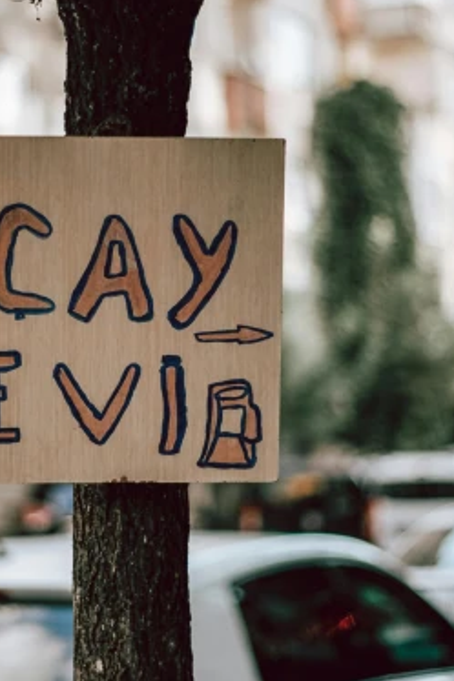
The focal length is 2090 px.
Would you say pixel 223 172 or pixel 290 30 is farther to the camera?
pixel 290 30

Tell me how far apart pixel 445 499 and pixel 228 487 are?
9.51ft

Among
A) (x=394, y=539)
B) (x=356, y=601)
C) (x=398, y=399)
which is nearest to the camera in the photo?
(x=356, y=601)

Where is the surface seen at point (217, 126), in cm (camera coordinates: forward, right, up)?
(4020, -18, 412)

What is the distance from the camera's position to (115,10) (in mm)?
3573

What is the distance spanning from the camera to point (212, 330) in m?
3.53

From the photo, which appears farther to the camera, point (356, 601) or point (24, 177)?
point (356, 601)

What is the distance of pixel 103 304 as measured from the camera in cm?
352

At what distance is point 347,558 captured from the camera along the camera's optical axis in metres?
7.30

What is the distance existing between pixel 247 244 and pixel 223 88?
37567 millimetres

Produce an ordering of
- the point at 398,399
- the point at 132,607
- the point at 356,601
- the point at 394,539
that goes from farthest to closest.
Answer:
1. the point at 398,399
2. the point at 394,539
3. the point at 356,601
4. the point at 132,607

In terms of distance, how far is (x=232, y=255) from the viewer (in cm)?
355

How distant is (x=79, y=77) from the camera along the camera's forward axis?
3.62 m

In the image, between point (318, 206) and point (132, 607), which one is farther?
point (318, 206)

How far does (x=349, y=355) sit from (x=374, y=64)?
1288 cm

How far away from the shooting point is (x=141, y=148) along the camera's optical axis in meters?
3.52

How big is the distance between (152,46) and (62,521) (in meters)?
23.0

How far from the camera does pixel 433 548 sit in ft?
44.3

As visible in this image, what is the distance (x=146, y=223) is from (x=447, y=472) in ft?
79.2

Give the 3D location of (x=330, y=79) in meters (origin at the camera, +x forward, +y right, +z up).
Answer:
(45.07, 2.23, 5.63)

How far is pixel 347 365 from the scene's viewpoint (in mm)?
39255

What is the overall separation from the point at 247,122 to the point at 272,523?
1574 centimetres

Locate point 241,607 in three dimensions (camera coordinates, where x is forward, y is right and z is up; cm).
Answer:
(632, 4, -81)
